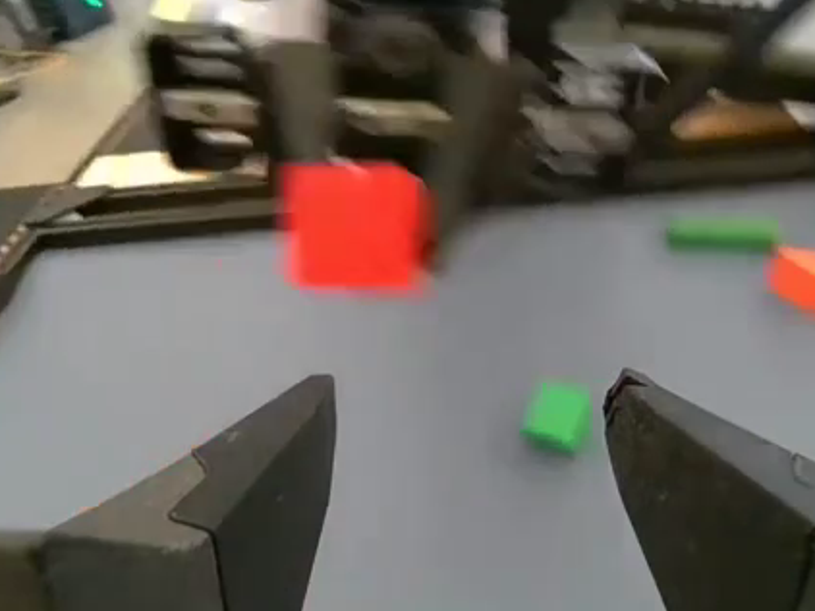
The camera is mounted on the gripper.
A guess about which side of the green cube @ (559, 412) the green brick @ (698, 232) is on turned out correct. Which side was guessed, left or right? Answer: right
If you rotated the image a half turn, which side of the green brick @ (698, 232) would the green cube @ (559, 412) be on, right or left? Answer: right
